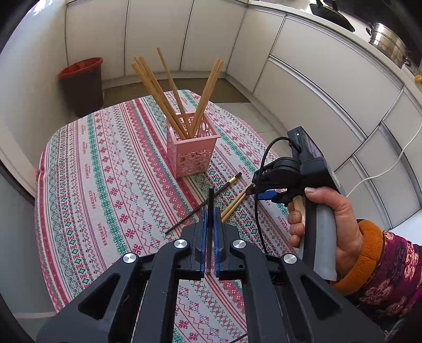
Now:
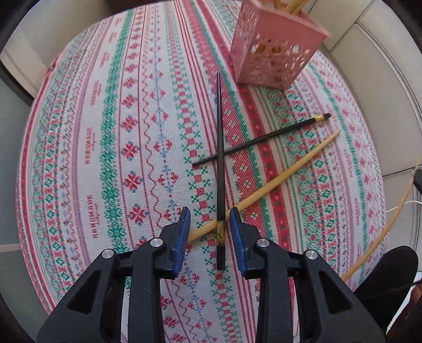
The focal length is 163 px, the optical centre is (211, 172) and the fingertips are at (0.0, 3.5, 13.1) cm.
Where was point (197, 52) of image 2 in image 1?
[147, 160]
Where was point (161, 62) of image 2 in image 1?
[124, 162]
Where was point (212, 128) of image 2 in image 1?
[169, 211]
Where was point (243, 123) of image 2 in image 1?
[185, 203]
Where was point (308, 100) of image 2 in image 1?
[223, 170]
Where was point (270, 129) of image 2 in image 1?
[201, 201]
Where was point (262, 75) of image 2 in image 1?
[188, 170]
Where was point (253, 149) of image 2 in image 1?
[194, 216]
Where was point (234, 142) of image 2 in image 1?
[183, 215]
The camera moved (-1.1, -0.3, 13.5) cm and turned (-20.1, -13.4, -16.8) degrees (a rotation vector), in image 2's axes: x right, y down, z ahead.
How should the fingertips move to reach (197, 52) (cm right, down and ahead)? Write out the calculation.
Same point in image 1: (147, 160)
Lens distortion: too large to triangulate
Depth by eye ~ 17.2 cm
Right of the camera ~ -1.9 cm
Down from the camera ~ -15.8 cm
Offset = (right, down, depth) - fingertips = (-1.9, -15.8, 17.2) - (0.0, 3.5, 13.1) = (-1.9, -19.3, 4.1) cm
Between the fingers? no
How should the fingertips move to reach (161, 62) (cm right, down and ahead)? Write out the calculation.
Same point in image 1: (124, 162)
Lens distortion: too large to triangulate
Depth by eye ~ 16.2 cm
Right of the camera ~ -6.2 cm
Down from the camera ~ -13.7 cm
Offset = (right, down, depth) - fingertips = (-6.2, -13.7, 16.2) - (0.0, 3.5, 13.1) = (-6.2, -17.2, 3.1) cm
Between the fingers? no
